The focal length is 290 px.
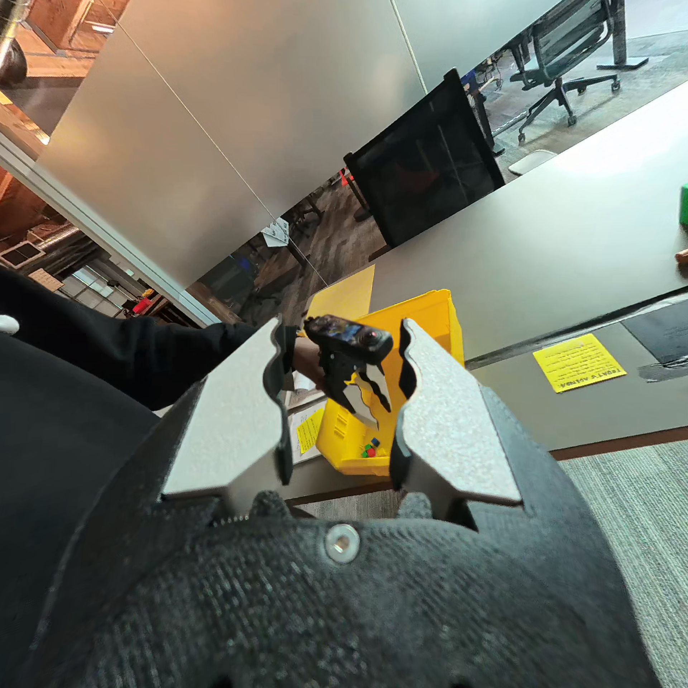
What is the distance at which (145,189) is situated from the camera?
1590mm

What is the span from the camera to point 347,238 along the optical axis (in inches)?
144.15

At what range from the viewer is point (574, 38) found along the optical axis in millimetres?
2067

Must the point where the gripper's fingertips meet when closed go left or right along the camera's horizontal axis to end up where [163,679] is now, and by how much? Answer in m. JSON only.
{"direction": "left", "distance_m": 0.023}

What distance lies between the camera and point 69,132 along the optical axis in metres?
1.427

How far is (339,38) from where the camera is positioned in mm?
1148

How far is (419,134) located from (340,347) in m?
1.038

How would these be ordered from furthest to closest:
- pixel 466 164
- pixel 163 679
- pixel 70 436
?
pixel 466 164
pixel 70 436
pixel 163 679

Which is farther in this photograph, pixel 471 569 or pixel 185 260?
pixel 185 260

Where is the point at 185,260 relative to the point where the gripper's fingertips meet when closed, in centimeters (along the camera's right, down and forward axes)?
(-102.5, -52.8, 171.8)

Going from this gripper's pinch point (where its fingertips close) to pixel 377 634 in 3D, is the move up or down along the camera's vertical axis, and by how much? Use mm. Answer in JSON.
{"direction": "down", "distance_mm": 55}

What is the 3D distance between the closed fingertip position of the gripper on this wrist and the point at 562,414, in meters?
0.368

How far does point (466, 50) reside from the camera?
1.156 m

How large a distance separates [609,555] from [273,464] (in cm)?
6.8

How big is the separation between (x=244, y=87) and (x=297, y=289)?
230.2cm

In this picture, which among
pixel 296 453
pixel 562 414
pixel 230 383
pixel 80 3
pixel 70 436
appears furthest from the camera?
pixel 80 3

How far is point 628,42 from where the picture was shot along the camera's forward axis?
261.8 centimetres

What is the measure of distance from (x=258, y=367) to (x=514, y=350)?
47.9 cm

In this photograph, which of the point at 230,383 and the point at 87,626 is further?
the point at 230,383

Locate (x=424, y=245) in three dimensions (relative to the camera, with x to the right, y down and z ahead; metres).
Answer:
(0.240, -0.296, 0.865)

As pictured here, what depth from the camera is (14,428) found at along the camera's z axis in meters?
0.192

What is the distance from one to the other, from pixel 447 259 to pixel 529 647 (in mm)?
787

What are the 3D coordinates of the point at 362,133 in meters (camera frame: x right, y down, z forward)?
(0.087, -0.987, 1.353)

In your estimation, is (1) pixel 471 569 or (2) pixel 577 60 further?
(2) pixel 577 60

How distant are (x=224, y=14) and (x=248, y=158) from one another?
1.575 ft

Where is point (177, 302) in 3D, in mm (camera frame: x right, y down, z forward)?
(-1153, -284, 1999)

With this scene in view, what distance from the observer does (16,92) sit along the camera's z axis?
267.7 centimetres
